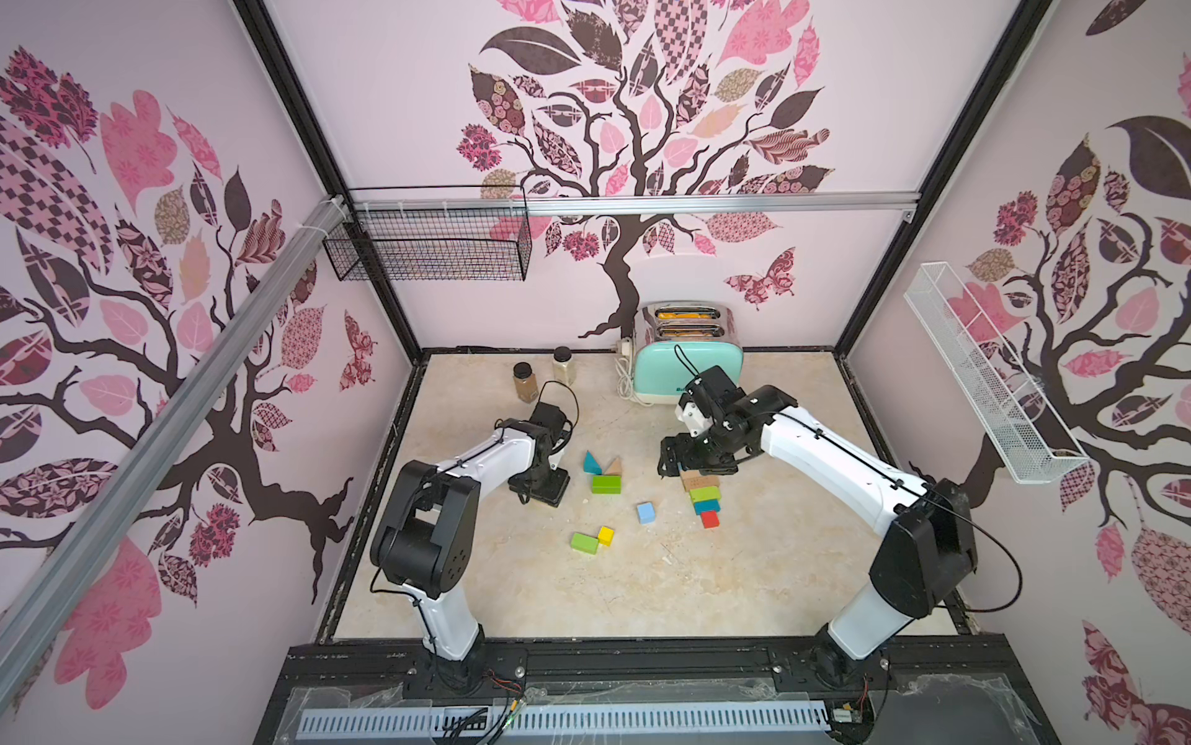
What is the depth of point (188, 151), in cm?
60.1
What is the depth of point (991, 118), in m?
0.800
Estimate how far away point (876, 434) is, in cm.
112.3
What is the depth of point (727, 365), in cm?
103.1
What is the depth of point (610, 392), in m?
1.150
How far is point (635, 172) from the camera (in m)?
0.914
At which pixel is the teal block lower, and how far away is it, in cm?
(700, 507), 94.5 cm
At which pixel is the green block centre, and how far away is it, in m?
(588, 544), 0.886 m
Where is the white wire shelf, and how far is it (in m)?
(1037, 449), 0.660 m
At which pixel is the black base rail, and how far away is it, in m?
(956, 675), 0.746 m
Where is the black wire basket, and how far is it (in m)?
(361, 248), 0.985 m
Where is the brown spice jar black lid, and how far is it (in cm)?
(527, 387), 108.1 cm
